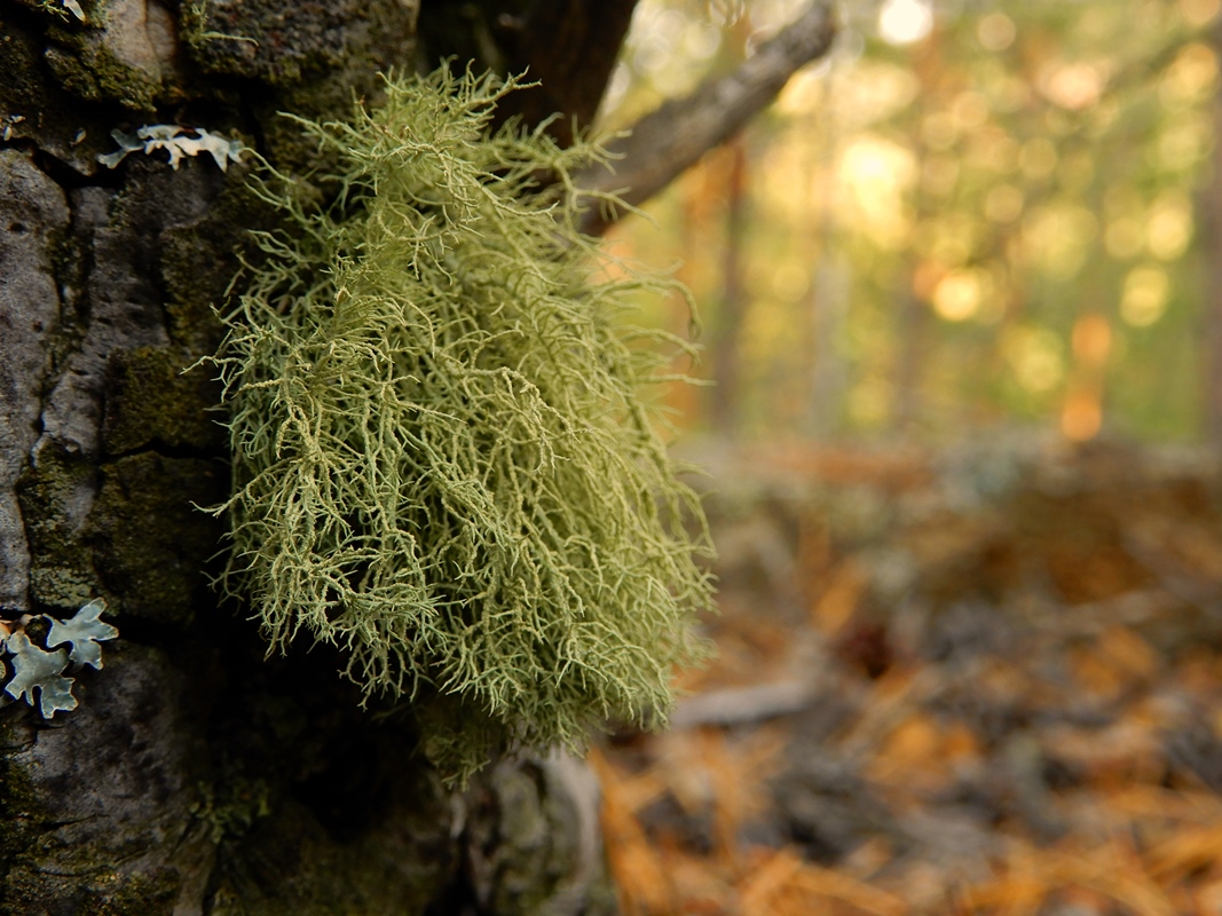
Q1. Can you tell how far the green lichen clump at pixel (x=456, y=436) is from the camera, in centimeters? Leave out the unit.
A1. 11.9

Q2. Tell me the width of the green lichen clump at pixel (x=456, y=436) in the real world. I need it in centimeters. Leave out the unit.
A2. 4.9

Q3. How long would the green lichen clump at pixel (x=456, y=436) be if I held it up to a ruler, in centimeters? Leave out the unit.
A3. 7.5

